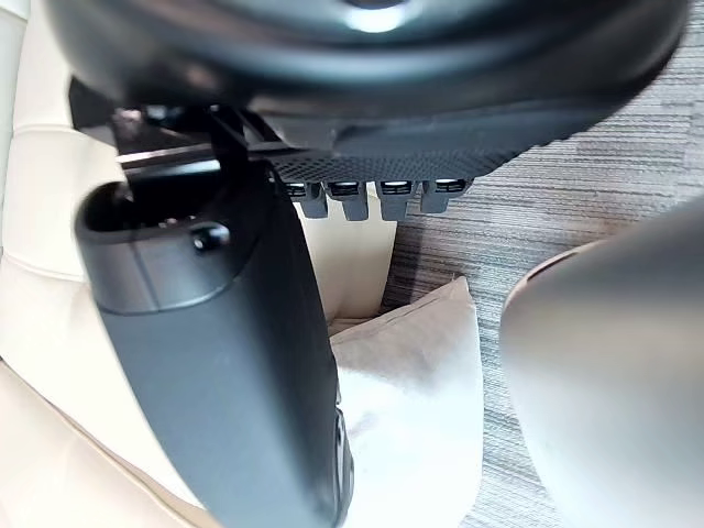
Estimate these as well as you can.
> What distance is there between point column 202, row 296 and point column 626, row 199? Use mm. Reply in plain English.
They're about 618 mm apart.
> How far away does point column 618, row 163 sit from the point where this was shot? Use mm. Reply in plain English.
I'd say 494 mm.
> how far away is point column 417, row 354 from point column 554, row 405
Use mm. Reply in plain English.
Roughly 315 mm.
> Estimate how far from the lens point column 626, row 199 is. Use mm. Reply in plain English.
I'd say 489 mm.
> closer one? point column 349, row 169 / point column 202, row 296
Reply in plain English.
It looks like point column 202, row 296 is nearer.
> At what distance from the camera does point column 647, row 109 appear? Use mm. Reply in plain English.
Approximately 478 mm.
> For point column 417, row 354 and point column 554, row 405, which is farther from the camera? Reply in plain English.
Point column 417, row 354 is deeper.
